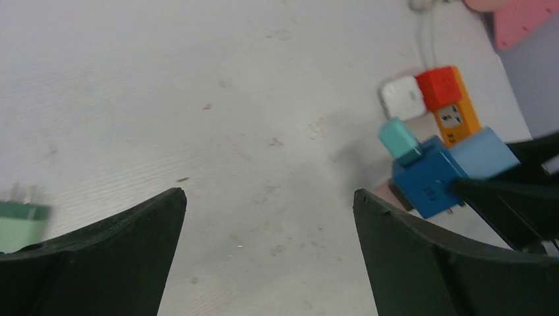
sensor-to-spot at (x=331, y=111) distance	41.7 cm
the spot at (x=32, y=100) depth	27.6 cm
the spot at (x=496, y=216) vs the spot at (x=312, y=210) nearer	the spot at (x=496, y=216)
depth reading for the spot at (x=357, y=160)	42.0 cm
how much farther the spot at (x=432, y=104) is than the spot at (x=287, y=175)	6.4 cm
